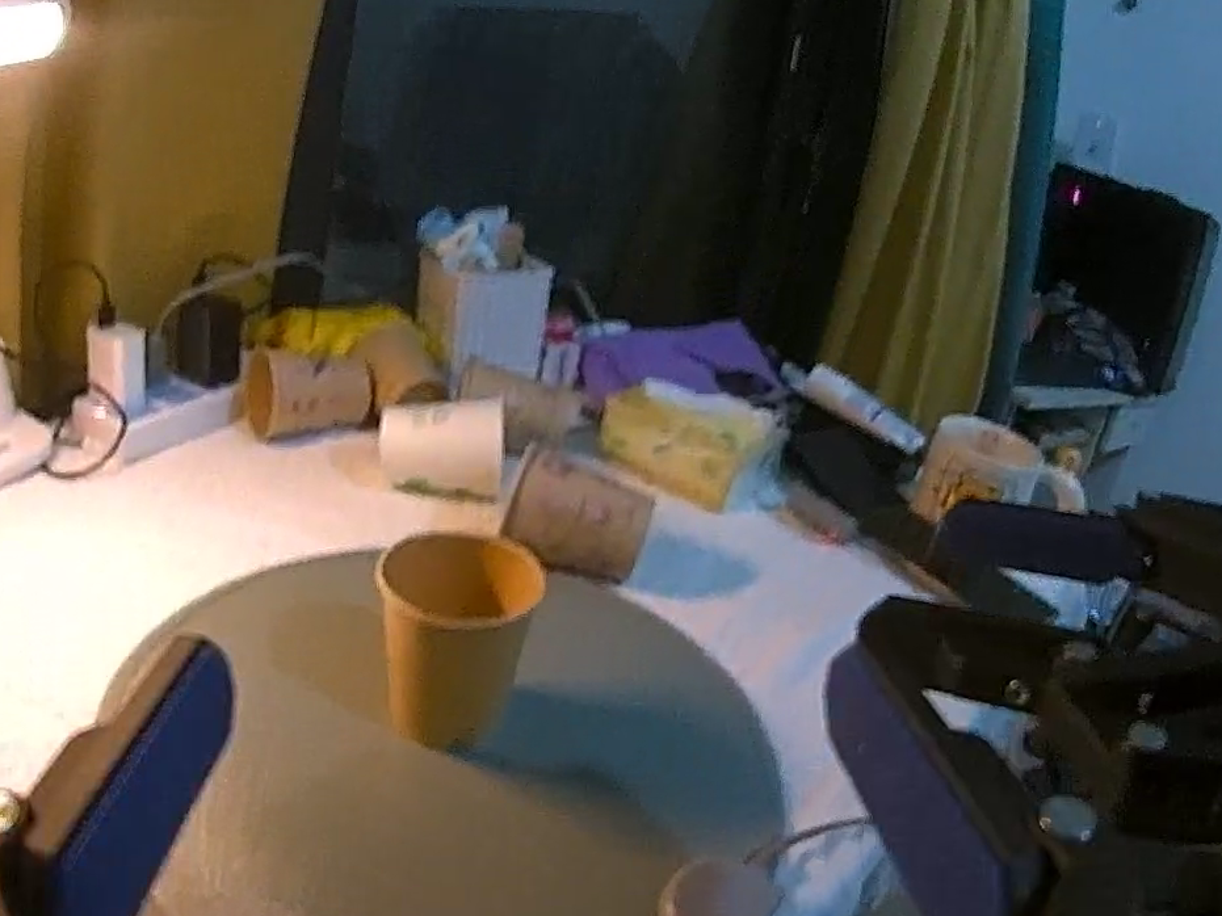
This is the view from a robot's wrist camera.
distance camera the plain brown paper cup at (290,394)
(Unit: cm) 56.7 centimetres.
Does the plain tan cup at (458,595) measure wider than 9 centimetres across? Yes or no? No.
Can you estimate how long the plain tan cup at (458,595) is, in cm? 9.4 centimetres.
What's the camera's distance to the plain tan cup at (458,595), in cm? 35.5 centimetres.
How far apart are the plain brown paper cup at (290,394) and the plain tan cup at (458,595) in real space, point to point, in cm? 27.3 centimetres.
